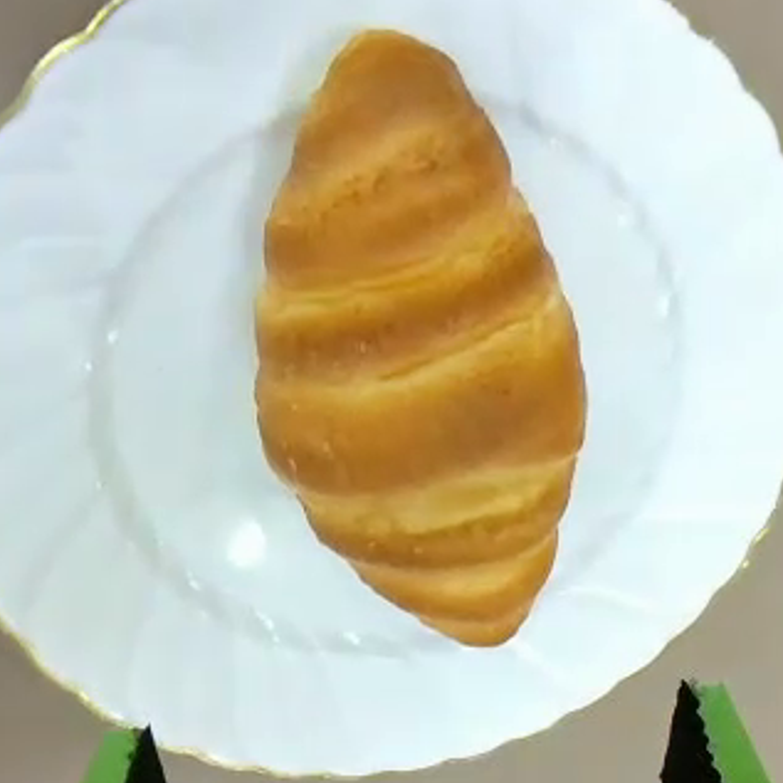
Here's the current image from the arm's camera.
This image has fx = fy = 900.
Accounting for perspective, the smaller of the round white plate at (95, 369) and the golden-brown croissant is the golden-brown croissant.
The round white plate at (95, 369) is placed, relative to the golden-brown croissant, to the left in this shot.
